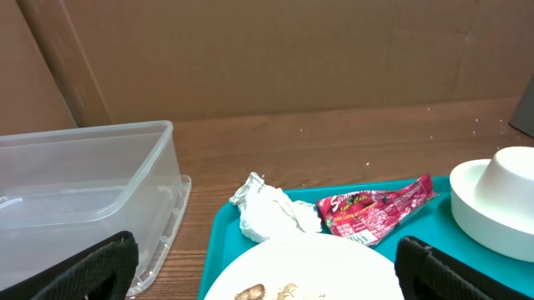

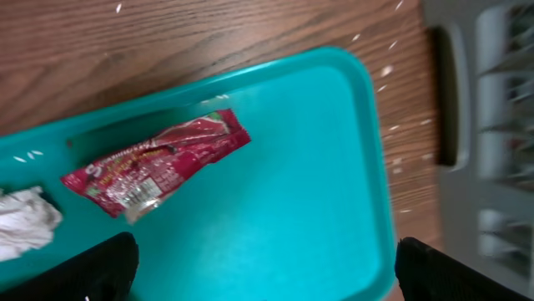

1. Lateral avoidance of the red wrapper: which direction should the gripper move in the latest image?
Right
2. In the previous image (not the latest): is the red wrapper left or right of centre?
Right
